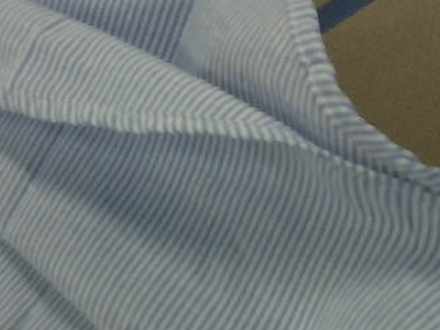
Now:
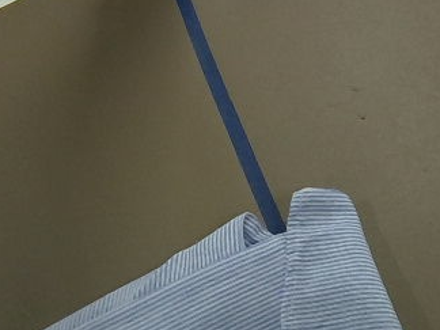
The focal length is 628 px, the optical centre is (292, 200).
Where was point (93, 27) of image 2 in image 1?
out of view
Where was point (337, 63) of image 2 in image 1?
out of view
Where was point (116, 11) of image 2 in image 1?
out of view
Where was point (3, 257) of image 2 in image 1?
out of view
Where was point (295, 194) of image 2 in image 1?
out of view
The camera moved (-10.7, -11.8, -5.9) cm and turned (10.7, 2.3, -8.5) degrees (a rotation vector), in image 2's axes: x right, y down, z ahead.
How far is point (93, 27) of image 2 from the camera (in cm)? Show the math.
Match in image 1: out of view, so can't triangulate
Depth by eye ≈ 44.6 cm
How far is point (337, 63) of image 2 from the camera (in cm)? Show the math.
Match in image 1: out of view, so can't triangulate
Depth by eye ≈ 39.7 cm
